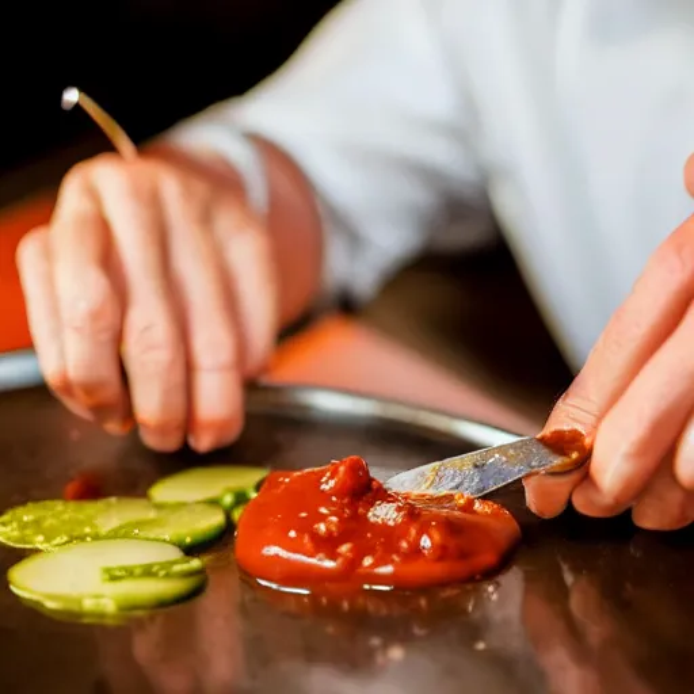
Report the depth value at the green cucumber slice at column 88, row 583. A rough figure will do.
18 in

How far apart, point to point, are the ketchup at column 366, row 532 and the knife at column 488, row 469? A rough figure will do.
2 in

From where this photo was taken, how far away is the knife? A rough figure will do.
20 in

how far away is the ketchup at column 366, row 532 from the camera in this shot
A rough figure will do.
19 in

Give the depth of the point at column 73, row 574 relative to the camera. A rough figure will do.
19 in

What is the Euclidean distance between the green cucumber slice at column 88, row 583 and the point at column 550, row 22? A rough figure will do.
15 in

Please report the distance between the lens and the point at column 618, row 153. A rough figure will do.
28 in

